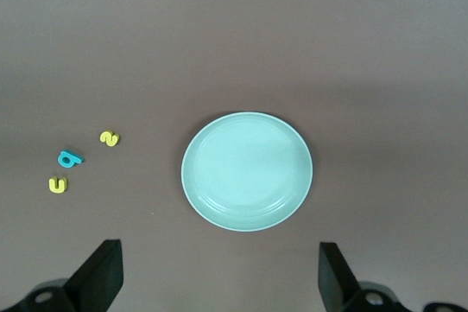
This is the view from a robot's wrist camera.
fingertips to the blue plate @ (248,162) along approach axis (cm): 35.5
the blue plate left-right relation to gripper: right
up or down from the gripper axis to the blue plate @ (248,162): down
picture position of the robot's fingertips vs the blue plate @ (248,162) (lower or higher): lower
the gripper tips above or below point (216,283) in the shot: above
